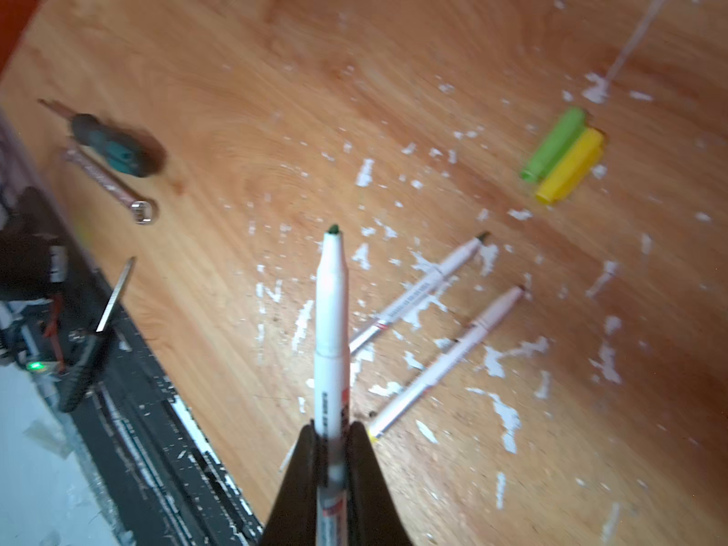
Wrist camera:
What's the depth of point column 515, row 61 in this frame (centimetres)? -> 20.2 centimetres
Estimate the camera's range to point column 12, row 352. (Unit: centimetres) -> 29.3 centimetres
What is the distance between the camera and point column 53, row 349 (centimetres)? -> 27.3 centimetres
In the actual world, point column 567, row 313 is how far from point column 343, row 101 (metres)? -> 0.198 metres
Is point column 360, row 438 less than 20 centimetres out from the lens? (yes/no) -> yes
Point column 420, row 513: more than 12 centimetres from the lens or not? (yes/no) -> yes
